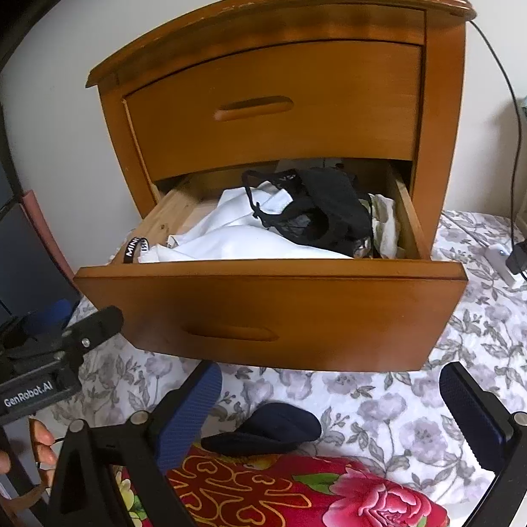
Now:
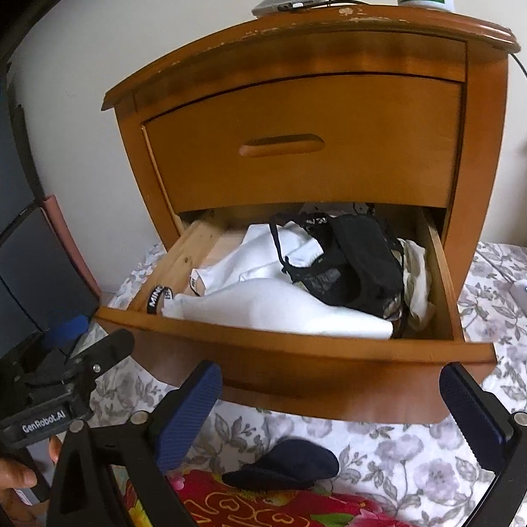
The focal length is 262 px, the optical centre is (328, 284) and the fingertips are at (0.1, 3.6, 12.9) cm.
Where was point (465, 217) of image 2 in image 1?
[430, 167]
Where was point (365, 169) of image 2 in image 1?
[331, 126]
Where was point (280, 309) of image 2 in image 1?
[252, 247]
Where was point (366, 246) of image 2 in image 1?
[334, 192]
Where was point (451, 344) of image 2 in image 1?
[417, 262]
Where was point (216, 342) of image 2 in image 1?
[188, 276]
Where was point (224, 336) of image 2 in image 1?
[197, 268]
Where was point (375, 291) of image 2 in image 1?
[343, 229]
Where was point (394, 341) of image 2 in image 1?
[361, 260]
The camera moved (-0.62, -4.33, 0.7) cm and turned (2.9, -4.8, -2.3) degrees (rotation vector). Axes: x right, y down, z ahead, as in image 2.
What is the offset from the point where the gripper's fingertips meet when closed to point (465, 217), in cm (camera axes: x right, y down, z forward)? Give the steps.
Match in image 1: (430, 167)
Lens distortion: too large to triangulate
Depth ~ 27.2 cm
Right of the camera ~ 16.2 cm
Down from the camera ~ -8.0 cm
From the fingertips = (right, down, depth) - fingertips = (16.2, -8.0, 27.2) - (0.1, 3.6, 12.9) = (16.1, -11.6, 14.3) cm
Between the fingers? no
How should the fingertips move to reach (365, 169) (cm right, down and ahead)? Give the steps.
Match in image 1: (331, 126)
Lens distortion: too large to triangulate
Depth ~ 26.4 cm
Right of the camera ~ 4.0 cm
Down from the camera ~ -12.6 cm
From the fingertips = (right, down, depth) - fingertips = (4.0, -12.6, 26.4) - (0.1, 3.6, 12.9) = (3.9, -16.2, 13.5) cm
Between the fingers? no
